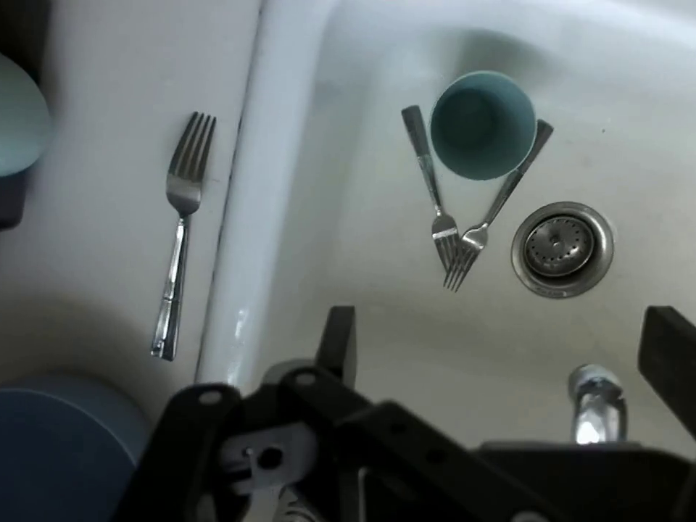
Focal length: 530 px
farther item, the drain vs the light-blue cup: The drain.
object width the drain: 11.6 cm.
